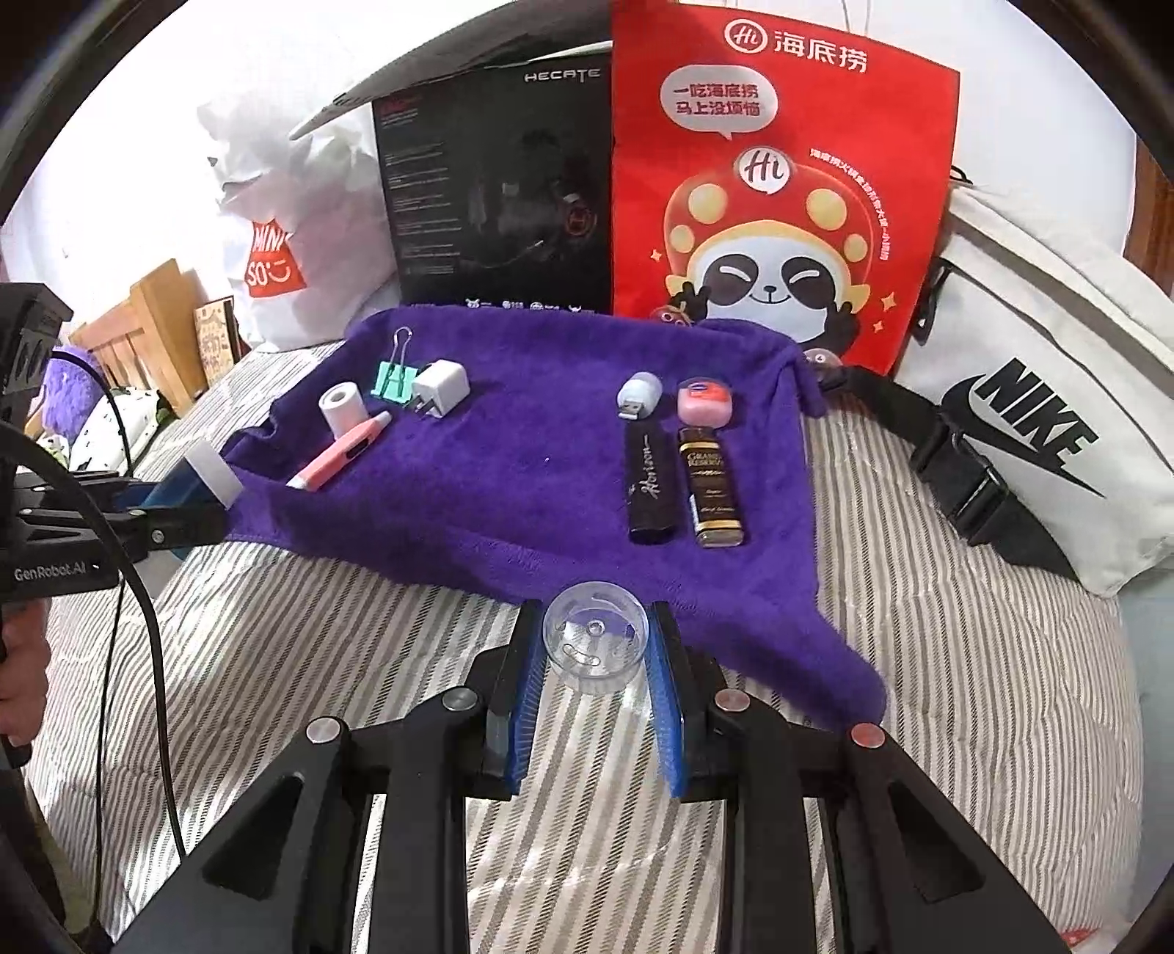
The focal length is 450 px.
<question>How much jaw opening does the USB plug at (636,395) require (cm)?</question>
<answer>2.7 centimeters.</answer>
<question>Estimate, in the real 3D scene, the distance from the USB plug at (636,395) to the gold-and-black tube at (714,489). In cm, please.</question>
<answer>7.9 centimeters.</answer>
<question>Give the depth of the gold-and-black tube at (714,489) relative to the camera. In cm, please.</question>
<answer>22.2 centimeters.</answer>
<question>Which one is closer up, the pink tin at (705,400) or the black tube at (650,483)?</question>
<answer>The black tube.</answer>
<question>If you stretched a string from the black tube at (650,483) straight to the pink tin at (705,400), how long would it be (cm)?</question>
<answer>7.2 centimeters.</answer>
